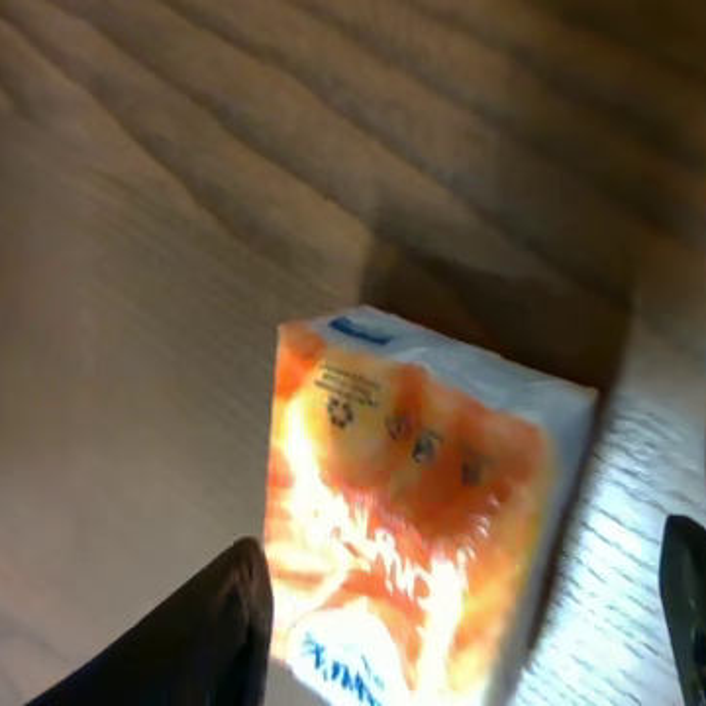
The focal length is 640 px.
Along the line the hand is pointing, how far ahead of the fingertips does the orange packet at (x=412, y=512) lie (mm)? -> 7
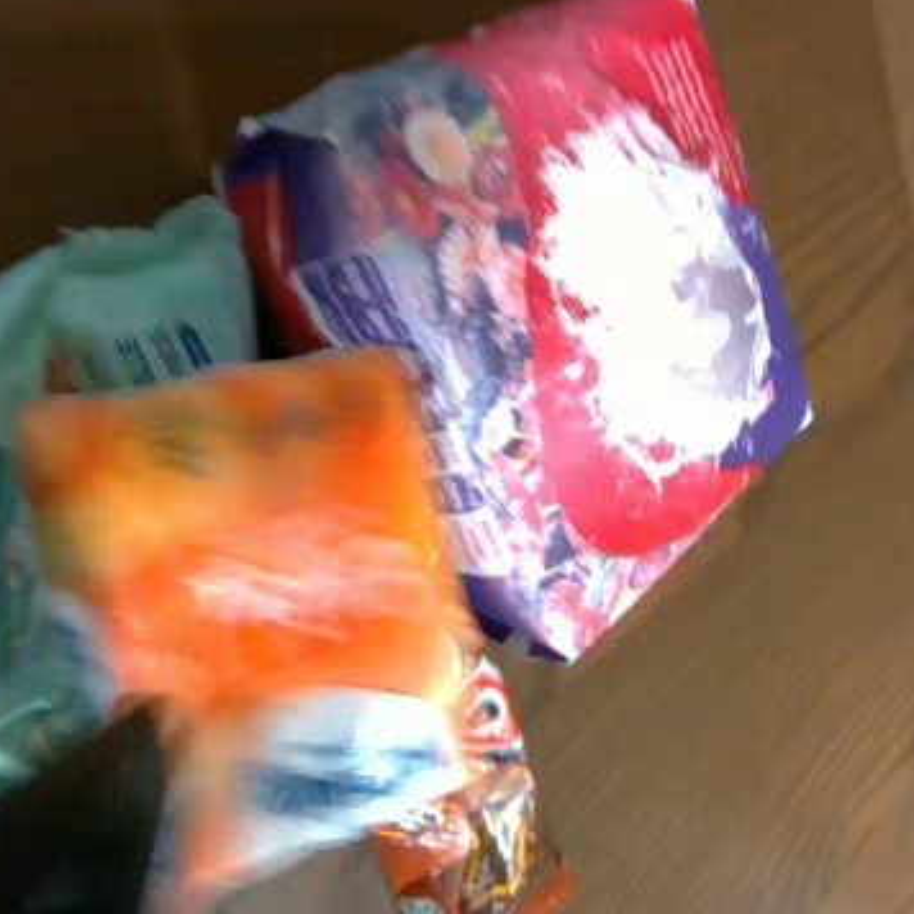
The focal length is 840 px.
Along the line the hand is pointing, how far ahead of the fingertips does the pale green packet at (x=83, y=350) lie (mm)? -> 57
